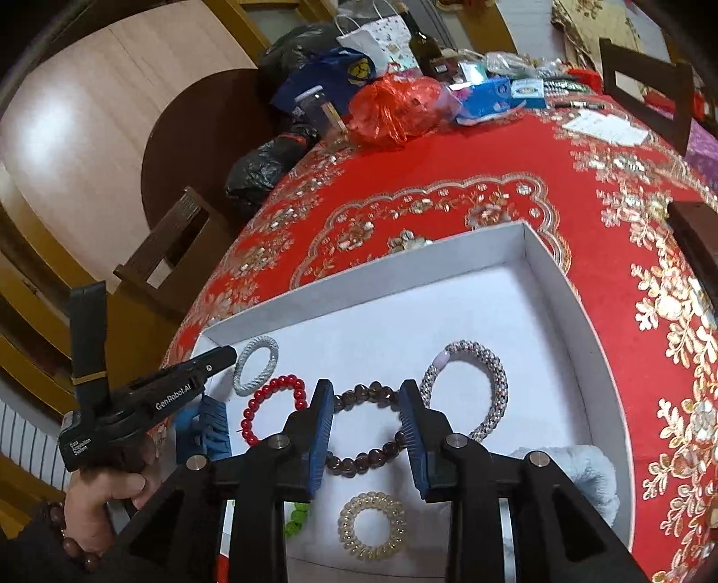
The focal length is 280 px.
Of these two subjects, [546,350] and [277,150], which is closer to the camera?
[546,350]

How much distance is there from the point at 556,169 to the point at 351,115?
43.9cm

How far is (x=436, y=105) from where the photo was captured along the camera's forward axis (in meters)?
0.389

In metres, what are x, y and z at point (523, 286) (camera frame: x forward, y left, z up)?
(0.168, -0.113, 0.023)

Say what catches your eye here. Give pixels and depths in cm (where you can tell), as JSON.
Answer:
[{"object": "white tray", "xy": [557, 274], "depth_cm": 13.1}, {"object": "pale beaded bracelet", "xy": [467, 395]}, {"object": "clear coil hair tie", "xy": [371, 525]}, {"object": "dark brown bead bracelet", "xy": [366, 433]}, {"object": "red bead bracelet", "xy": [274, 415]}]

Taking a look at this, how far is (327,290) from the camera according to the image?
0.745 feet

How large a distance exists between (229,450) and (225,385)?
0.077m

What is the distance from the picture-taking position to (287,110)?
59.2 cm

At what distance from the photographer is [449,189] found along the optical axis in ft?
0.923

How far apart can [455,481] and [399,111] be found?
1.787ft

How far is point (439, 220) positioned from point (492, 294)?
11.2 cm

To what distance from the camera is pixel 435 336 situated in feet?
0.593

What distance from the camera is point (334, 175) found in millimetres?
478

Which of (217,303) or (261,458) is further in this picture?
(217,303)

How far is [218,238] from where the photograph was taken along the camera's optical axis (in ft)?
2.661

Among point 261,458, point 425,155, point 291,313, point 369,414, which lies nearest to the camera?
point 261,458

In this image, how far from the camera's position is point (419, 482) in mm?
72

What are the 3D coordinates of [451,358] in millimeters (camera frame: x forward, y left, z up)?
(166, -57, -25)
